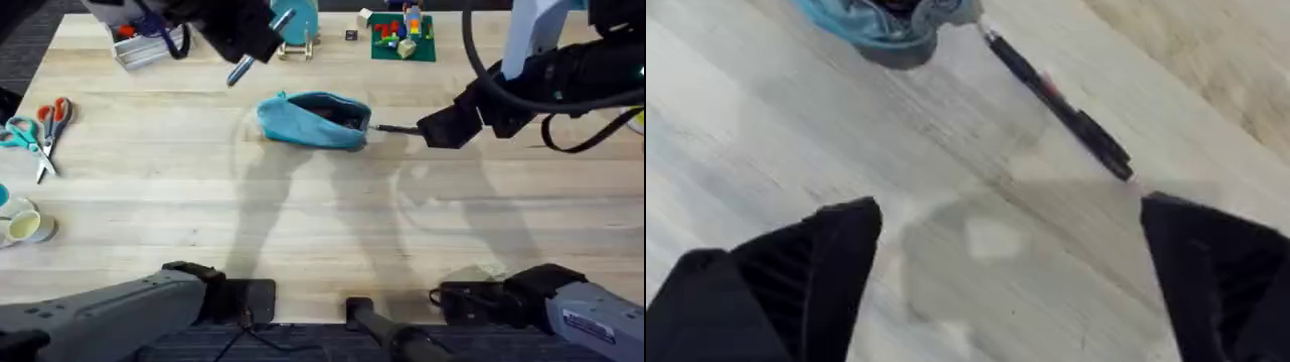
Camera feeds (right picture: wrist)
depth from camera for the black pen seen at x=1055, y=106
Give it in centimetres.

38.0cm

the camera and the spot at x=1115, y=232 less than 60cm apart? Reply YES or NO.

YES

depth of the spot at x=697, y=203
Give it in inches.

15.3in

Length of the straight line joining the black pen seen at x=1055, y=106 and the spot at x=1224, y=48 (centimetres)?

12.2cm

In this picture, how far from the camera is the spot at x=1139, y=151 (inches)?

15.0in

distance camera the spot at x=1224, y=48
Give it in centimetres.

37.8cm

